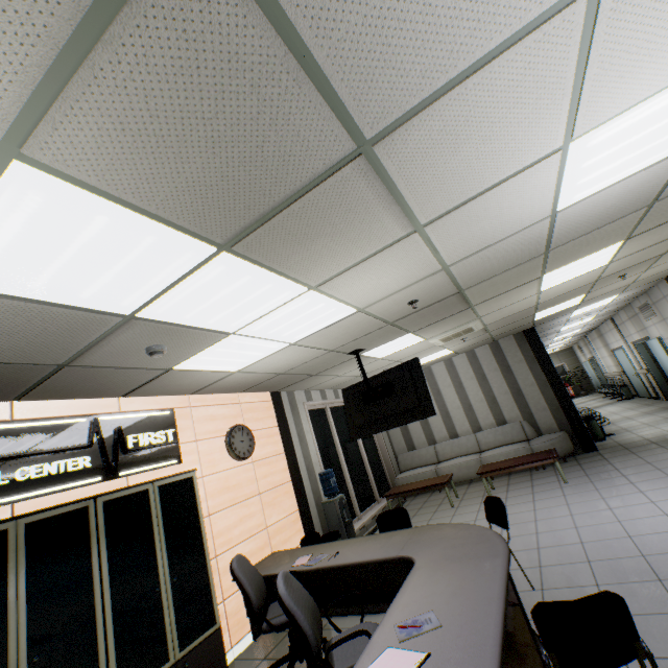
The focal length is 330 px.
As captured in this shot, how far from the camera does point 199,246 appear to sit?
1961 mm

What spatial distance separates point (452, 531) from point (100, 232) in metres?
4.05

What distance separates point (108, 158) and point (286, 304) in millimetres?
1861

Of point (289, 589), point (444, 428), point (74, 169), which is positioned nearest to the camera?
point (74, 169)

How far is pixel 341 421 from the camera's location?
8.91 m

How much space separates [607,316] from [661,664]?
13.1 m

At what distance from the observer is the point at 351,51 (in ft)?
3.99

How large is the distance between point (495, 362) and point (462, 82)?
9019mm

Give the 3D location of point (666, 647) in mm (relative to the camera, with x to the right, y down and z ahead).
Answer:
(2364, 2230, 2375)

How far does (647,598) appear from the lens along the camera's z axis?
288cm

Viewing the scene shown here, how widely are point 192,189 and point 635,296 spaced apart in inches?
481

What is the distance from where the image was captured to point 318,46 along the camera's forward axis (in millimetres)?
1167

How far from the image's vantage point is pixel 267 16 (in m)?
1.06

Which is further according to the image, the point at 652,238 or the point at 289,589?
the point at 652,238

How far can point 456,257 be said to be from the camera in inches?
126

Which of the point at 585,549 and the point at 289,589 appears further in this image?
the point at 585,549

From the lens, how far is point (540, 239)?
3.42 m

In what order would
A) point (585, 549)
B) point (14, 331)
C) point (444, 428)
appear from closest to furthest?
point (14, 331)
point (585, 549)
point (444, 428)

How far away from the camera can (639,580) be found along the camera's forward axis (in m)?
3.13

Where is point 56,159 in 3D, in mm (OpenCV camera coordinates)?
(-1044, -658, 1258)

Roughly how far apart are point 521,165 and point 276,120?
5.44ft

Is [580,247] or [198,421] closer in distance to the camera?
[580,247]

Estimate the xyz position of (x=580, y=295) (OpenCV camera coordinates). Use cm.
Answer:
(514, -79, 695)
